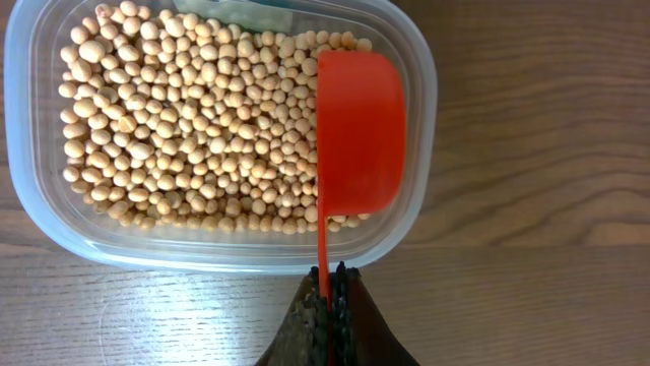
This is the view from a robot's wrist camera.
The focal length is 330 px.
pixel (370, 24) observed depth = 137 millimeters.
depth to pixel (268, 150) = 152 millimeters.
pixel (174, 164)/pixel (520, 80) farther from lens = Pixel (520, 80).
pixel (610, 60) ↔ pixel (520, 80) distance = 71 millimeters.
measured depth of pixel (200, 347) = 215 millimeters.
closer one (pixel (23, 243), pixel (610, 60)) = Pixel (23, 243).
